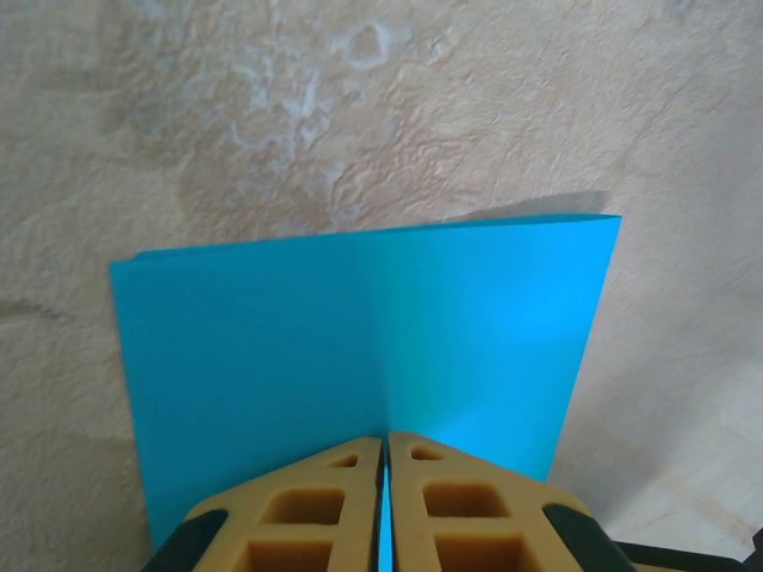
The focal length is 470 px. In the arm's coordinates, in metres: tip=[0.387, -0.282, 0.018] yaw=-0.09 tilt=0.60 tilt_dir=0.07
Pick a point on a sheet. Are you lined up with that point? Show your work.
Sheet: pixel (358, 346)
Spot straight below the gripper: (380, 452)
Gap right in the image ≈ -0.006 m
Gap up in the image ≈ 0.028 m
Image right, in the arm's axes = (cos(yaw), sin(yaw)) = (cos(-0.09), sin(-0.09)) = (0.996, -0.090)
Image up, in the arm's axes = (-sin(yaw), cos(yaw)) = (0.090, 0.996)
Move = gap right × image right + gap up × image up = -0.006 × (0.996, -0.090) + 0.028 × (0.090, 0.996) = (-0.003, 0.028) m
Target = tip + move = (0.387, -0.282) + (-0.003, 0.028) = (0.384, -0.254) m
Distance to move = √((-0.003)² + 0.028²) = 0.028 m
Lined up (within 0.02 m)? 0.028 ≥ 0.02, so no
